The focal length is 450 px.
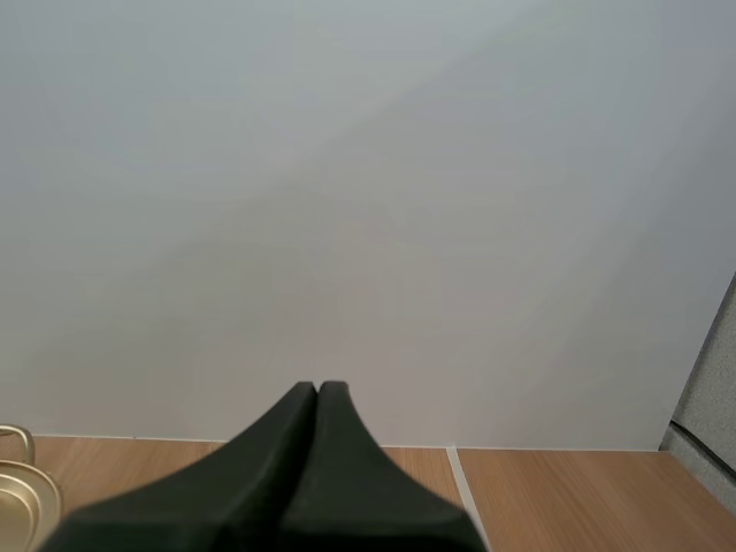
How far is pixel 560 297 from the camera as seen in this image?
1.442 feet

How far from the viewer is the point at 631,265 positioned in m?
0.430

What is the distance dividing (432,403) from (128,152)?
0.378 m

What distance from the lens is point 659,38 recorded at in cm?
35.1

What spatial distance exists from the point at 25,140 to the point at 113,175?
7.0 cm

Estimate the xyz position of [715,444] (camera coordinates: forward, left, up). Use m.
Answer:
(0.470, -0.367, -0.175)

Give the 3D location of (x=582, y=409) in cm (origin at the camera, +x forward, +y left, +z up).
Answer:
(49.8, -23.8, -14.6)

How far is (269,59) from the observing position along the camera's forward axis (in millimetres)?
343

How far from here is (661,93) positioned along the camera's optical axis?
14.49 inches

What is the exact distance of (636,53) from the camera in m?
0.355

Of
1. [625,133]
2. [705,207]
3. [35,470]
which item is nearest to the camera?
[35,470]

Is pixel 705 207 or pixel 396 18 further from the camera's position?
pixel 705 207

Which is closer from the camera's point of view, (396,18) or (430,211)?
(396,18)

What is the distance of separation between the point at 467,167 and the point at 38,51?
0.346 meters

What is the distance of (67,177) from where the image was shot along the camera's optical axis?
14.64 inches

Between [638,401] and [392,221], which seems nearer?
[392,221]

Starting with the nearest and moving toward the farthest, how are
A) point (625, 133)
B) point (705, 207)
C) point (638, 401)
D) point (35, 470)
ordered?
1. point (35, 470)
2. point (625, 133)
3. point (705, 207)
4. point (638, 401)

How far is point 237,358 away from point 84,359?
152mm

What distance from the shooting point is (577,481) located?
475mm

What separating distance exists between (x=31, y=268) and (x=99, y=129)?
0.150m

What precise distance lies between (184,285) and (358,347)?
177 mm

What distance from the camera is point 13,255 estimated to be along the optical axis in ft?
1.302

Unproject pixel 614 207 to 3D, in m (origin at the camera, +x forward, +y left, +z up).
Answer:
(0.405, -0.223, 0.067)
